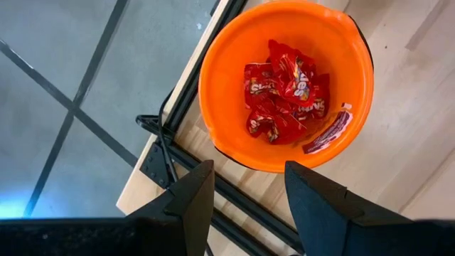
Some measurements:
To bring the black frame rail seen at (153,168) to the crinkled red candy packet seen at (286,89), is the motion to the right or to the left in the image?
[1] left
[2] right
2
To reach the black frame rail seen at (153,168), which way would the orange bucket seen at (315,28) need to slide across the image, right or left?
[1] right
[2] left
2
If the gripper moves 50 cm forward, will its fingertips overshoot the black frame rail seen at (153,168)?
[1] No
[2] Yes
2
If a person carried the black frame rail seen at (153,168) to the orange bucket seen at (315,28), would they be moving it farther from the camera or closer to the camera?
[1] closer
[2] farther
1
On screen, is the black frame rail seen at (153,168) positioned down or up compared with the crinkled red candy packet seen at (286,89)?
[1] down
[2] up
1
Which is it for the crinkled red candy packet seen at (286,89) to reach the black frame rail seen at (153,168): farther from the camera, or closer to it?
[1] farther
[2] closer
1
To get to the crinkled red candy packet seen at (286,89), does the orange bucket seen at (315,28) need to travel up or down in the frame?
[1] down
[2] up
1
